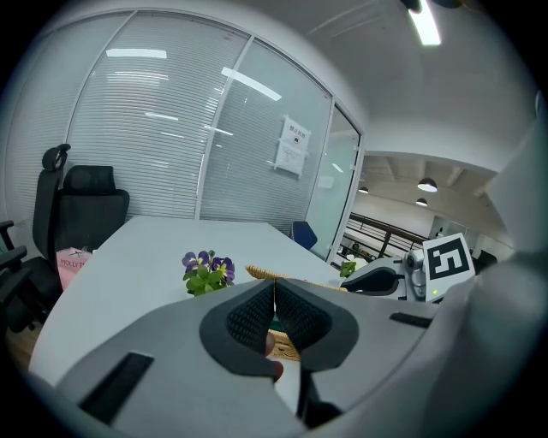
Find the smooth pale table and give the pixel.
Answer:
[145, 248]

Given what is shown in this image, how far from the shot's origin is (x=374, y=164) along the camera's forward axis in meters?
3.923

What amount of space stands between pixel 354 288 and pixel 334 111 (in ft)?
6.575

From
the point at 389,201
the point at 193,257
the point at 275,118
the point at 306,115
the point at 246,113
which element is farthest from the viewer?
the point at 389,201

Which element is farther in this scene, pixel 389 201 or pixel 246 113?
pixel 389 201

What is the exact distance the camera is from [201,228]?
69.1 cm

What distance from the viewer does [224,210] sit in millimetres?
933

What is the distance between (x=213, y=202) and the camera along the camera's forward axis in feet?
2.865

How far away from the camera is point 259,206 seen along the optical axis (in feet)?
3.564

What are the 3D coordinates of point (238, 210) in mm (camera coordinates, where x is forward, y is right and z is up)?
(994, -270, 46)

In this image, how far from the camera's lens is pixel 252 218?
1.076 meters

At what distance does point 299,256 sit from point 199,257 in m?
0.523

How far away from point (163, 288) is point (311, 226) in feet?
5.391

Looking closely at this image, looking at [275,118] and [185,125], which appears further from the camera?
[275,118]

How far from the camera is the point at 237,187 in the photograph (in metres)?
0.937

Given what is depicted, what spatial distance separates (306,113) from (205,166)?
42.05 inches

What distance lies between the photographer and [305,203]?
137.4cm

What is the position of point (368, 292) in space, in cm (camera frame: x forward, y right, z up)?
(15.4, 14.6, -11.5)
